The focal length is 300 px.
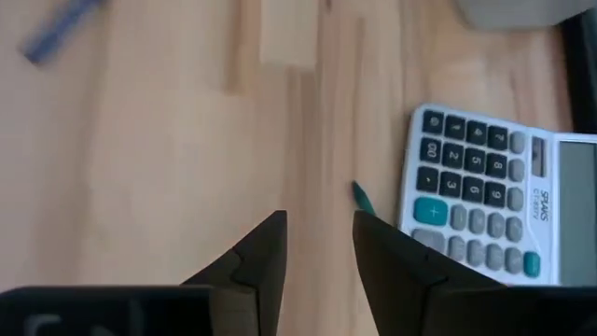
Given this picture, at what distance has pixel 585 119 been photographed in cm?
27.2

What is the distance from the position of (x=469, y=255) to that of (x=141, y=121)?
0.23 metres

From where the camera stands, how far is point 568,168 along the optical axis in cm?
22.2

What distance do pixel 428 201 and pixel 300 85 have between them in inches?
4.69

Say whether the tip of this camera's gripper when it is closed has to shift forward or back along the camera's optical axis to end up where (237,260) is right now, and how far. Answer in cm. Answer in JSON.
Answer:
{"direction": "back", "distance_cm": 4.2}

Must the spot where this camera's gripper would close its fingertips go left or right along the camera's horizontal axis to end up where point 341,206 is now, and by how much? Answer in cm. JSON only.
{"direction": "right", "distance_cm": 2.0}

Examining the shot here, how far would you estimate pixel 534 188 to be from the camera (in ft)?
0.72

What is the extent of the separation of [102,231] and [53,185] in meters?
0.04

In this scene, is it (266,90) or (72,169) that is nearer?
(72,169)

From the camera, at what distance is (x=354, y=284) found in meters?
0.20

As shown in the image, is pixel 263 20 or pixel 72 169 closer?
pixel 72 169

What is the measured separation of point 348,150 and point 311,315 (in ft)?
0.36

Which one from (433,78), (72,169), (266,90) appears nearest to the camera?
(72,169)

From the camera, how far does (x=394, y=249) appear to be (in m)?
0.07

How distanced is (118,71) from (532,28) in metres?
0.35

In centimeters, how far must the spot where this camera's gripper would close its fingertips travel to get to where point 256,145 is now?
10.1

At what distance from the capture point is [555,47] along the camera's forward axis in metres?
0.29

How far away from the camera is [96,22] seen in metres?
0.18

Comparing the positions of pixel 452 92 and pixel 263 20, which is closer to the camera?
pixel 263 20

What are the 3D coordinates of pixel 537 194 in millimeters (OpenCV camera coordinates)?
(176, 17, 218)

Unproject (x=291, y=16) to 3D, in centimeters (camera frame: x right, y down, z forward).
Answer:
(-0.4, -11.2, 21.8)

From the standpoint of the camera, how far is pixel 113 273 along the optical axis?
164 millimetres

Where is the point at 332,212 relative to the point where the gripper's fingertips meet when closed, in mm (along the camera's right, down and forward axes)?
(13, 9, 94)

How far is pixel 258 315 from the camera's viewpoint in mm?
57

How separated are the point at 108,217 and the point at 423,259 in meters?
0.17

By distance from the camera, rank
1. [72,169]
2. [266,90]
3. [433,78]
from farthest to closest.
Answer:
[433,78] → [266,90] → [72,169]

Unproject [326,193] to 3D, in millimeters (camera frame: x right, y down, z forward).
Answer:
(20, 15, 204)
